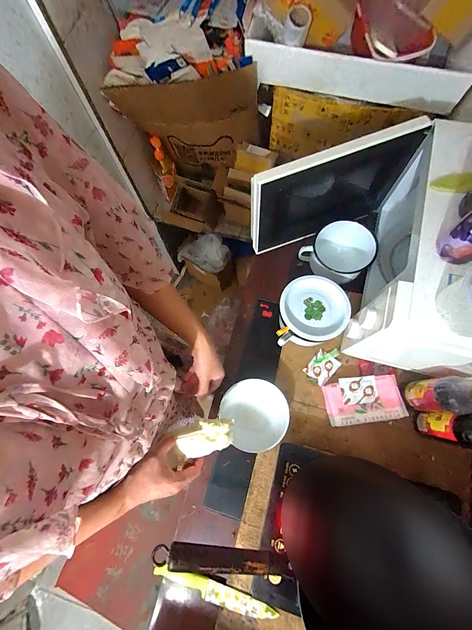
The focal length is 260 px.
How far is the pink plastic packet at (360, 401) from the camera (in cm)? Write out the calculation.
Opposite edges: (325, 404), (401, 395)
True size across the view ≈ 17.5 cm
Apparent size = √((401 - 325)² + (404 - 395)²) = 77 px
Depth = focal length · true size / apparent size = 260 · 17.5 / 77 = 59.1 cm
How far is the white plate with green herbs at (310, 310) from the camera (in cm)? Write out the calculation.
Opposite edges: (279, 310), (351, 310)
True size across the view ≈ 16.3 cm
Apparent size = 351 - 279 = 72 px
Depth = focal length · true size / apparent size = 260 · 16.3 / 72 = 58.9 cm
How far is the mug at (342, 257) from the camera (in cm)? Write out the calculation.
Opposite edges: (314, 275), (366, 227)
True size across the view ≈ 18.2 cm
Apparent size = √((366 - 314)² + (275 - 227)²) = 71 px
Depth = focal length · true size / apparent size = 260 · 18.2 / 71 = 66.6 cm
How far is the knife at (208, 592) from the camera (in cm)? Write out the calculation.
Opposite edges: (153, 567), (276, 618)
True size across the view ≈ 27.2 cm
Apparent size = √((276 - 153)² + (618 - 567)²) = 133 px
Depth = focal length · true size / apparent size = 260 · 27.2 / 133 = 53.2 cm
